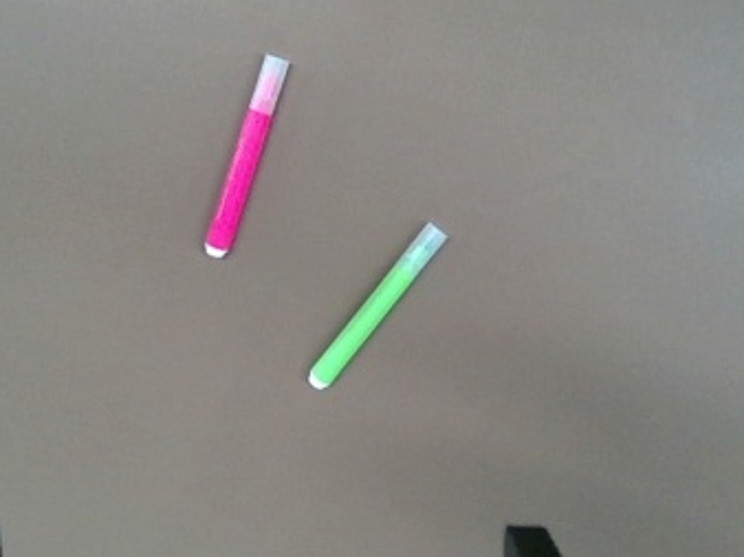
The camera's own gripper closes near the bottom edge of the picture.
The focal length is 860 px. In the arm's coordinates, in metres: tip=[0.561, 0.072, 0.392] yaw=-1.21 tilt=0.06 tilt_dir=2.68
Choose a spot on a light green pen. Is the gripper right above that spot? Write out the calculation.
Light green pen: pixel (428, 243)
Going straight down, the gripper lands at: (323, 232)
Error right in the picture ≈ 0.068 m
Error up in the picture ≈ -0.007 m
Picture right, in the arm's axes = (cos(yaw), sin(yaw)) = (cos(-1.21), sin(-1.21)) = (0.353, -0.936)
Picture up, in the arm's axes = (-sin(yaw), cos(yaw)) = (0.936, 0.353)
Move = error right × picture right + error up × picture up = 0.068 × (0.353, -0.936) + (-0.007) × (0.936, 0.353) = (0.017, -0.066) m
New position = tip + move = (0.561, 0.072) + (0.017, -0.066) = (0.578, 0.006) m
Distance to move = √(0.017² + (-0.066)²) = 0.068 m
Lined up (within 0.02 m)? 0.068 ≥ 0.02, so no
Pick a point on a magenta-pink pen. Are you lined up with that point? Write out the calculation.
Magenta-pink pen: pixel (241, 172)
Going straight down, the gripper lands at: (323, 232)
Error right in the picture ≈ -0.052 m
Error up in the picture ≈ 0.039 m
Picture right, in the arm's axes = (cos(yaw), sin(yaw)) = (cos(-1.21), sin(-1.21)) = (0.353, -0.936)
Picture up, in the arm's axes = (-sin(yaw), cos(yaw)) = (0.936, 0.353)
Move = error right × picture right + error up × picture up = -0.052 × (0.353, -0.936) + 0.039 × (0.936, 0.353) = (0.018, 0.062) m
New position = tip + move = (0.561, 0.072) + (0.018, 0.062) = (0.579, 0.134) m
Distance to move = √(0.018² + 0.062²) = 0.065 m
Lined up (within 0.02 m)? 0.065 ≥ 0.02, so no
